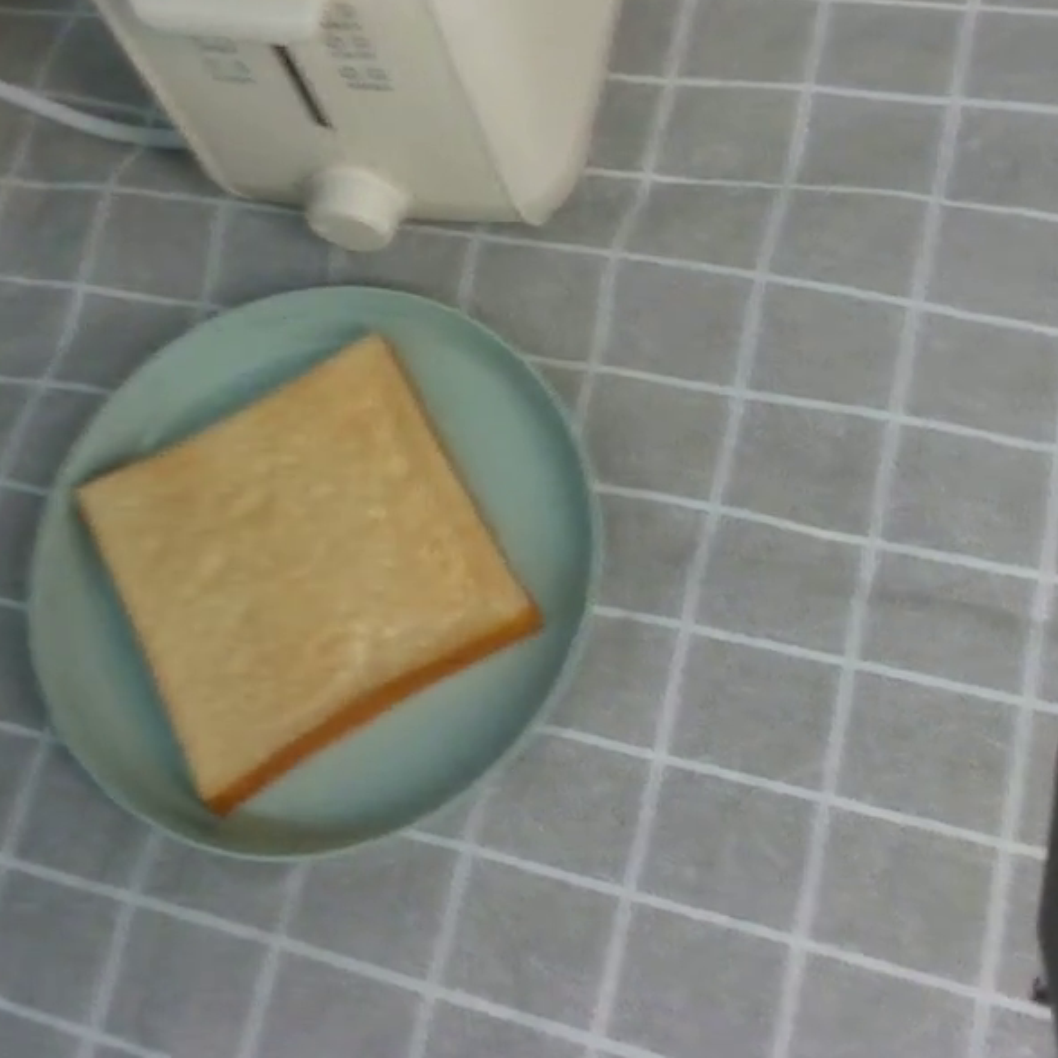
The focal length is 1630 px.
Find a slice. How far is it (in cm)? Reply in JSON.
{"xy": [300, 550], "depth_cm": 48.5}
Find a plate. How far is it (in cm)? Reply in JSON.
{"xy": [395, 772], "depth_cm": 50.1}
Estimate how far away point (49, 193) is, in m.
0.630
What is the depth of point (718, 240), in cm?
55.7
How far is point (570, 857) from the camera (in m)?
0.483
